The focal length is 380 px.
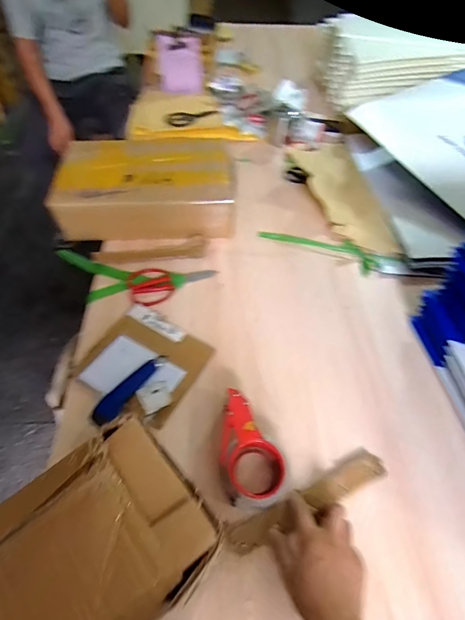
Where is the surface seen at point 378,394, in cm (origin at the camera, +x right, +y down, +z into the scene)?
(25.2, 14.6, 65.2)

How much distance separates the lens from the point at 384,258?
83.8 cm

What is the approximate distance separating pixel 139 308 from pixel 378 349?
45.9 centimetres

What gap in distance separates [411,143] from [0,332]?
1681mm

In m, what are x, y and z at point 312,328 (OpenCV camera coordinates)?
(0.151, 0.036, 0.718)

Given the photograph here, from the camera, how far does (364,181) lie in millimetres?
1076

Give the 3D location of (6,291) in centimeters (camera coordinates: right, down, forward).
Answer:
(-100.9, -8.2, 168.2)

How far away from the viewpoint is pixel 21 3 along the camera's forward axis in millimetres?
1379

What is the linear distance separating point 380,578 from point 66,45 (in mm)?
1872

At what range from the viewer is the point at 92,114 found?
163.3 centimetres

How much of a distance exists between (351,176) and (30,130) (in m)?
1.704

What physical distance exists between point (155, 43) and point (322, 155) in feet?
2.169

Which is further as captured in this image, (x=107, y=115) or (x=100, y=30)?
(x=107, y=115)

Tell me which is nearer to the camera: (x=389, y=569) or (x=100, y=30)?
(x=389, y=569)

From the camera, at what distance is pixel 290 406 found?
62.8 cm

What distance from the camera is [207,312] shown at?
2.435 feet

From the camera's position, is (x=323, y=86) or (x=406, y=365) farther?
(x=323, y=86)

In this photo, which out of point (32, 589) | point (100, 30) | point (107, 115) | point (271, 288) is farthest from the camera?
point (107, 115)

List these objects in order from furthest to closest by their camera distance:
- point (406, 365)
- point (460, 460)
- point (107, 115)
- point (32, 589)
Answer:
point (107, 115)
point (406, 365)
point (460, 460)
point (32, 589)

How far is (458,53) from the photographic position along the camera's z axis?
1.095m

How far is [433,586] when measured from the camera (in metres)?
0.504

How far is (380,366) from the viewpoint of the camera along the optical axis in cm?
68.0

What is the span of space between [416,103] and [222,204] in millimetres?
563
